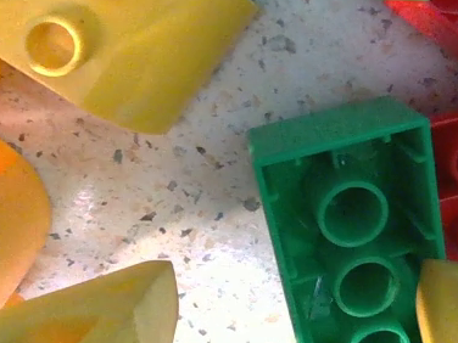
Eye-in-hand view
1. What's the distance from my viewpoint to the green lego at (344,173)?
Approximately 8.7 centimetres.
2. Need the vertical delta between the gripper's pointing axis and the green lego at (344,173) in end-effector coordinates.
2.3 centimetres up.
3. By how much, and which way, is the green lego at (344,173) off to the side of the gripper?
0.8 centimetres to the right.
